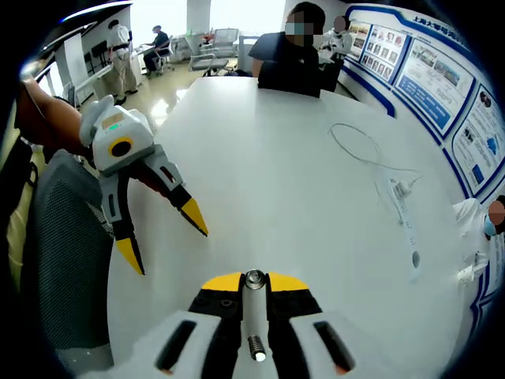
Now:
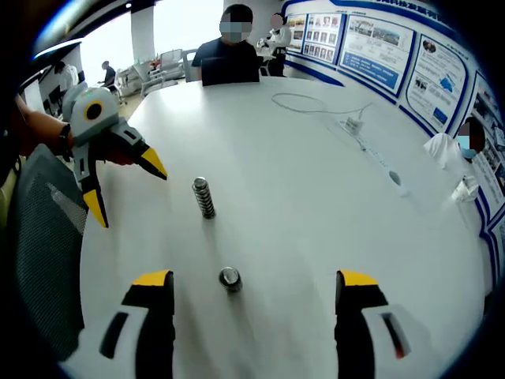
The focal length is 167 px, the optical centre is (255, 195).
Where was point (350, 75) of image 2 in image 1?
[403, 100]
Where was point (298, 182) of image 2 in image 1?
[332, 261]
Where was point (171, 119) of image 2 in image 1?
[218, 132]
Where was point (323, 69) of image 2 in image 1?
[377, 85]
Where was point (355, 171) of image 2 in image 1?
[384, 251]
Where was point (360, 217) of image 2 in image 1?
[368, 302]
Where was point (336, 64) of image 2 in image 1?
[392, 84]
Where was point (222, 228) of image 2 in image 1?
[255, 296]
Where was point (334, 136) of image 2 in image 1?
[380, 202]
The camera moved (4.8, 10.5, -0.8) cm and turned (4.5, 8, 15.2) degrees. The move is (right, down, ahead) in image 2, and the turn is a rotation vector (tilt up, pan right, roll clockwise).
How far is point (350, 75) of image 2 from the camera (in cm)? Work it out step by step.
Match in image 1: (403, 100)
Lens distortion: too large to triangulate
Estimated depth: about 169.1 cm
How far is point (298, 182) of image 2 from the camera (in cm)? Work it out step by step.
Match in image 1: (332, 261)
Lens distortion: too large to triangulate
Estimated depth: about 23.3 cm
